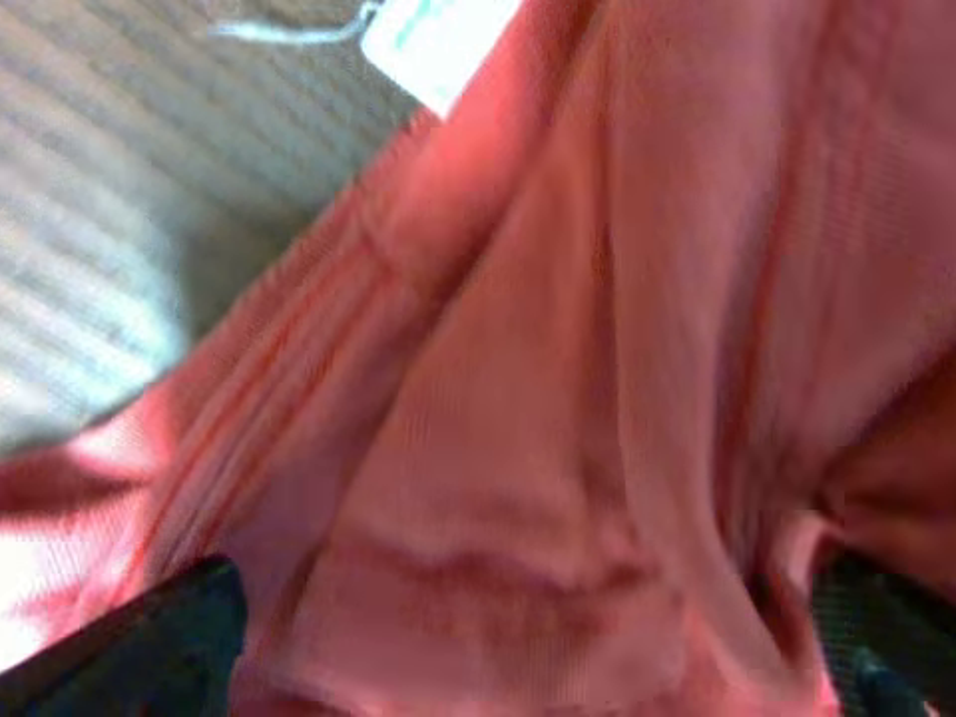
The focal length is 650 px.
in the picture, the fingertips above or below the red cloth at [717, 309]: Below.
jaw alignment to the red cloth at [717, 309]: Right: 0.025 meters, up: 0.041 meters.
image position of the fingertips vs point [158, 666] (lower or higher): Higher.
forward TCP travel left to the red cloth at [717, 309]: 0.007 meters.
